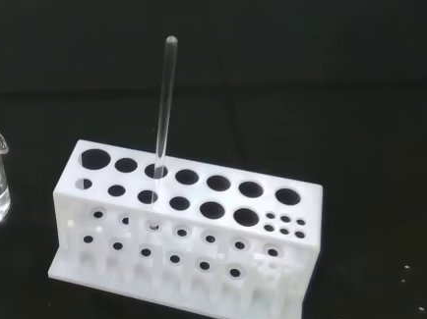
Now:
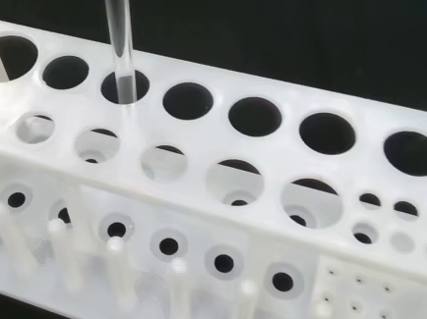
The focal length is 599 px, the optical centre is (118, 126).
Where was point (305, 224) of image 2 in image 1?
[244, 245]
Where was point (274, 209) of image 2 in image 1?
[230, 220]
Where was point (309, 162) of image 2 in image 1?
[244, 200]
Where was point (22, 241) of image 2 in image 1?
[104, 251]
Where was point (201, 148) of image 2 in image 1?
[195, 196]
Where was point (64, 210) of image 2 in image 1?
[116, 244]
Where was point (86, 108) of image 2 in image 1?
[139, 181]
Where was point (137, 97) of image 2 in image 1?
[163, 176]
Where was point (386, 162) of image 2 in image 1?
[276, 200]
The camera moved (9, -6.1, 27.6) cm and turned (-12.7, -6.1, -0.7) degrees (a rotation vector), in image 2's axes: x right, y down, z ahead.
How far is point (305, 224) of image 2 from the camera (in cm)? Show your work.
Same point in image 1: (244, 245)
Lens distortion: small
Corrected for the turn = (244, 245) rotated by (12.7, 6.1, 0.7) degrees = (309, 114)
Disparity in y = 114 - 224 = -110 px
Pixels from centre = 114 - 126 = -12 px
Depth = (focal length × move down - pixels from centre × move ahead) / disparity = (599 × (-6.1) - (-12) × 27.6) / (-110) = (-3653.9 - (-331.2)) / (-110) = -3322.7 / (-110) = 30.2 cm
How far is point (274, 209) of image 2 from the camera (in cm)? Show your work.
Same point in image 1: (230, 220)
Lens distortion: small
Corrected for the turn = (230, 220) rotated by (12.7, 6.1, 0.7) degrees = (296, 89)
Disparity in y = 89 - 209 = -120 px
Pixels from centre = 89 - 126 = -37 px
Depth = (focal length × move down - pixels from centre × move ahead) / disparity = (599 × (-6.1) - (-37) × 27.6) / (-120) = (-3653.9 - (-1021.2)) / (-120) = -2632.7 / (-120) = 21.9 cm
